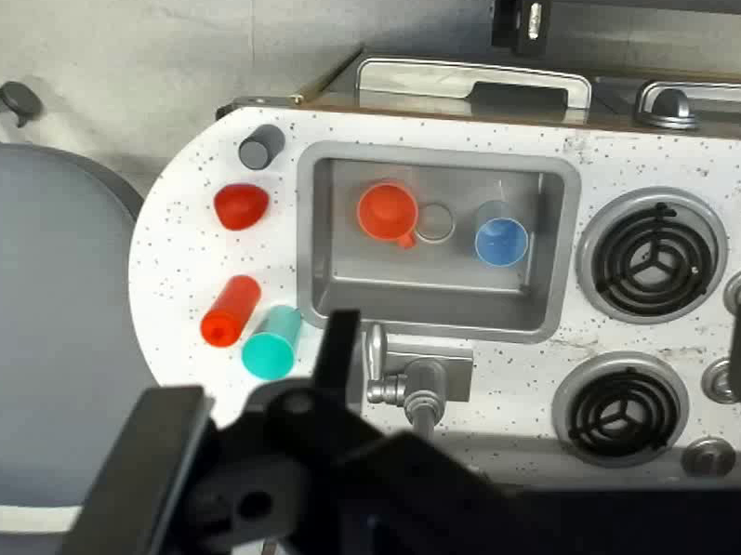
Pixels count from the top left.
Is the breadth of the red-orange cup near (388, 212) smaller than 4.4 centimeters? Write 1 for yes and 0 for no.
0
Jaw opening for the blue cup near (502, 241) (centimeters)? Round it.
It's about 5 centimeters across.
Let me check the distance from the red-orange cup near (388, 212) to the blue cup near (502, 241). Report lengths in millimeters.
That's roughly 115 millimeters.
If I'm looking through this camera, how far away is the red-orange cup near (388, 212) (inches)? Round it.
It's about 26 inches away.
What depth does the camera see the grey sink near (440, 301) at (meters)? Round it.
0.70 meters.
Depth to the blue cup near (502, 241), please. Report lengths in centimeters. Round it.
The blue cup near (502, 241) sits about 63 centimeters away.
